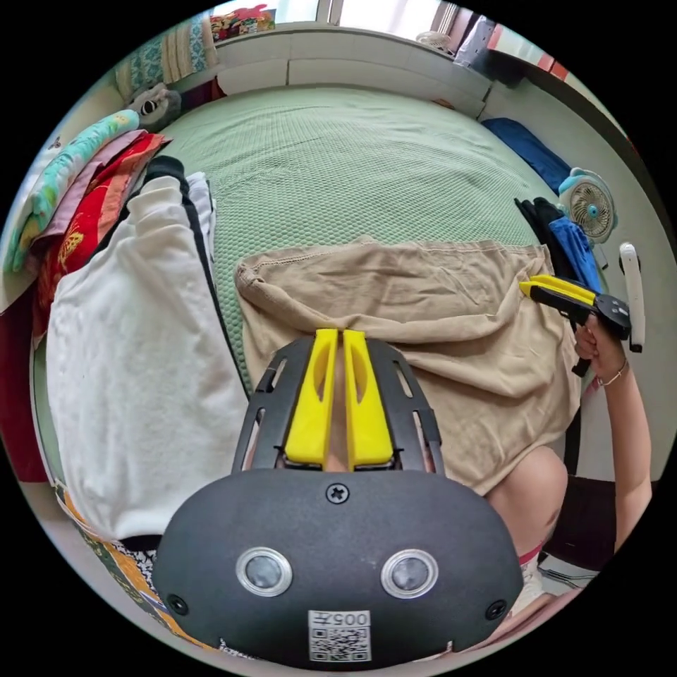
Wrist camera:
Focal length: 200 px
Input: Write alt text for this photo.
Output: A fisheye view past a black and yellow gripper shows clothes laid out on a bed with a green cover.
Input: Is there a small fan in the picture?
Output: Yes, a small fan can be seen on the right side.
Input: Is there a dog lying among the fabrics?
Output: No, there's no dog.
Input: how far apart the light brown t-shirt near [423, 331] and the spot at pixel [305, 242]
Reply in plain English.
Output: The straight-line distance between the light brown t-shirt near [423, 331] and the spot at pixel [305, 242] is 0.161 m.
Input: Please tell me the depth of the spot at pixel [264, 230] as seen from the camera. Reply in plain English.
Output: The distance between the lens and the spot at pixel [264, 230] is 0.201 m.
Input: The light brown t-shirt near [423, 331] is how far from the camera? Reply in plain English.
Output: The light brown t-shirt near [423, 331] has a depth from the camera of 0.193 m.
